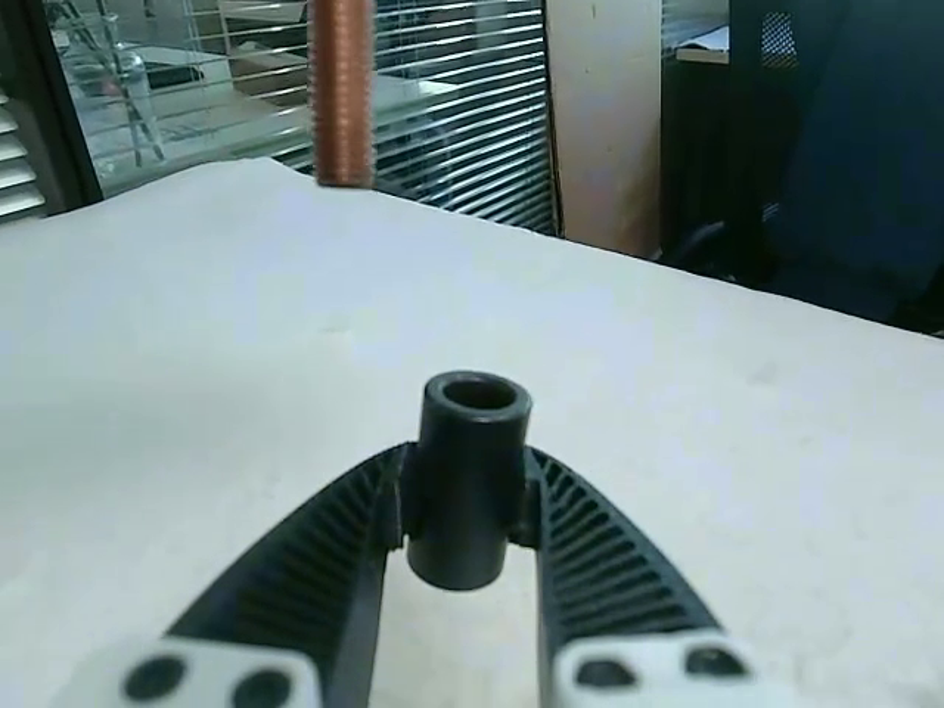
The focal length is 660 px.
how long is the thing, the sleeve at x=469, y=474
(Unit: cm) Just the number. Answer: 4
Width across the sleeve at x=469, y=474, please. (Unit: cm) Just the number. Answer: 2
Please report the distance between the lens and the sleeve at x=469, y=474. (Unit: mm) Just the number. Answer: 120
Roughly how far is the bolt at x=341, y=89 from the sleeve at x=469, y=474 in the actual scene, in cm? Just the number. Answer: 7
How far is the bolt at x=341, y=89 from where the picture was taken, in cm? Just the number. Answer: 9
